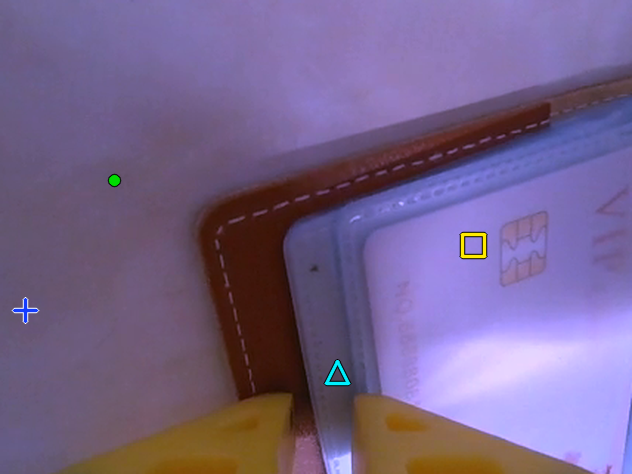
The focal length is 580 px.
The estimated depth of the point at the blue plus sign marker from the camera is 72 mm.
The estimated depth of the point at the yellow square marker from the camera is 87 mm.
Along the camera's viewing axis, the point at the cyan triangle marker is 89 mm out.
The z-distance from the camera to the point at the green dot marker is 69 mm.
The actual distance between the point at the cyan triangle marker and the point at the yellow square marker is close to 28 mm.
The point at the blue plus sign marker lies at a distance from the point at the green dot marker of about 20 mm.
